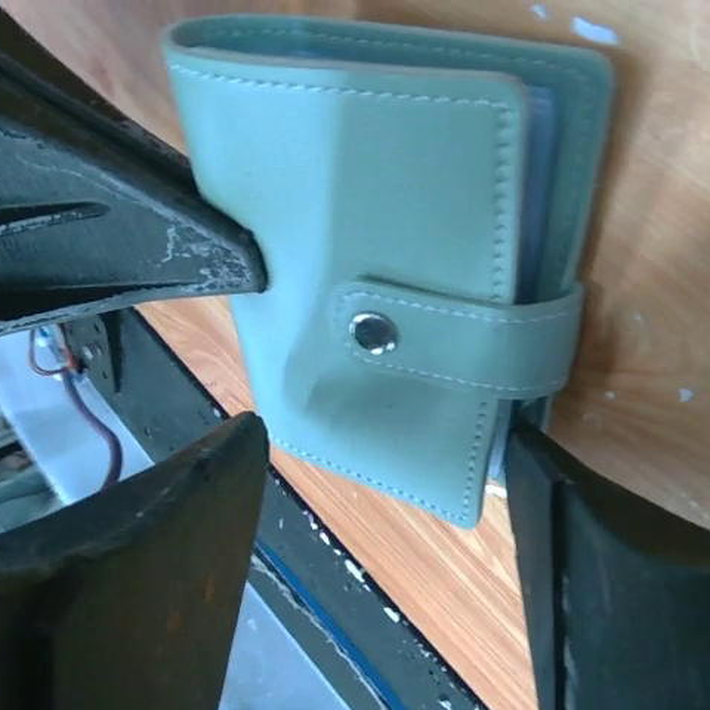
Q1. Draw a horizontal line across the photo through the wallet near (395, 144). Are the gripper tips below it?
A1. yes

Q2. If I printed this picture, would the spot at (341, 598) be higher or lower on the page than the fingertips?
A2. lower

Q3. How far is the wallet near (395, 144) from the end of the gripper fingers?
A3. 2.6 inches

